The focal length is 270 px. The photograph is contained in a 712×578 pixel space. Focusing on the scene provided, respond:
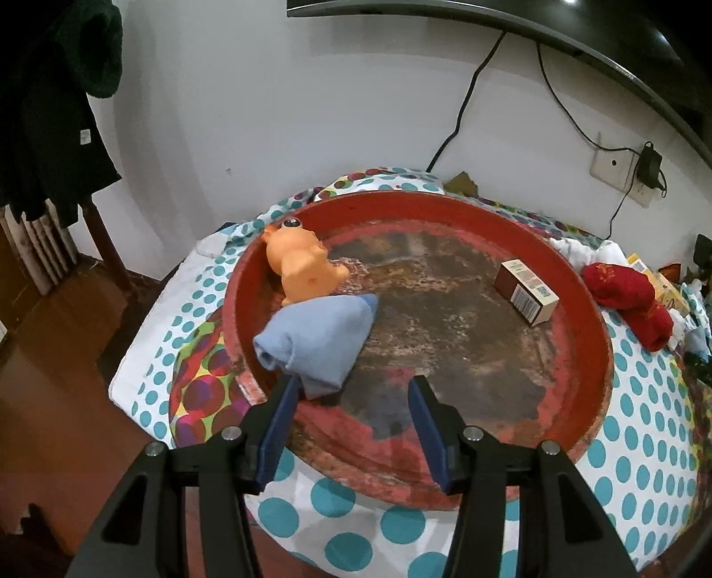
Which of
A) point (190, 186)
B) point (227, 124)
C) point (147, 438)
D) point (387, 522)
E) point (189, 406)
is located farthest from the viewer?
point (190, 186)

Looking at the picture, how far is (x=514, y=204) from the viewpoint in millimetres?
364

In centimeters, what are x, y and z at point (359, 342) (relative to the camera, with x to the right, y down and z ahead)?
(0.5, 2.2, 16.5)

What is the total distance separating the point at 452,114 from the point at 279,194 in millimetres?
352

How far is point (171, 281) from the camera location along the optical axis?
429mm

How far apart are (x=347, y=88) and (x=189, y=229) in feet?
1.865

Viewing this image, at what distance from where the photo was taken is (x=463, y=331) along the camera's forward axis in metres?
0.187

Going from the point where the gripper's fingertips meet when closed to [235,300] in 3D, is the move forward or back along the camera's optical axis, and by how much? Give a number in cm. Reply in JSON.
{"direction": "forward", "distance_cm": 2.8}

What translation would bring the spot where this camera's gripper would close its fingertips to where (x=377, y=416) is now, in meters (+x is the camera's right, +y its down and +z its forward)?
(0.015, 0.027, 0.013)

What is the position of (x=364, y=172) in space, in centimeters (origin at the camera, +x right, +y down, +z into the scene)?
(1.8, -19.3, 36.1)

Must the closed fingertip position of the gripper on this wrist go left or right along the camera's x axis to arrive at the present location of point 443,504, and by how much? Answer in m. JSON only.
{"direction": "right", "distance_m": 0.036}

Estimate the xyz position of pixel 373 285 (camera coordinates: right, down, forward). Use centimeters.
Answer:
(1.7, -1.7, 22.1)

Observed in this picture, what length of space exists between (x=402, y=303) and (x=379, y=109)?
0.323 metres

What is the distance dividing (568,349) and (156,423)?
1.426 ft

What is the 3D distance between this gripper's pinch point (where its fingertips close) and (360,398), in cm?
2.9

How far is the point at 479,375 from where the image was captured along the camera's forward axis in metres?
0.160

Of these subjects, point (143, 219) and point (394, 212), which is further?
point (143, 219)

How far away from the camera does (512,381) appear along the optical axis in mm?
156

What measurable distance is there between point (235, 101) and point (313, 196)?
0.841ft

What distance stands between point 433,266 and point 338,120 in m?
0.306

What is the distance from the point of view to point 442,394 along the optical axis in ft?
0.501

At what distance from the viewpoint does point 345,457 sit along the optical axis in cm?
12.5

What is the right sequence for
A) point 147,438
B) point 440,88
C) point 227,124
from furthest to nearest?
point 227,124 → point 440,88 → point 147,438

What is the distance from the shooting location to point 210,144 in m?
0.450

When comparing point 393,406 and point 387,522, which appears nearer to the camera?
point 387,522

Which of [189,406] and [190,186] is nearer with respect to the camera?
[189,406]

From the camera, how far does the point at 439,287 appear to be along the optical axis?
220mm
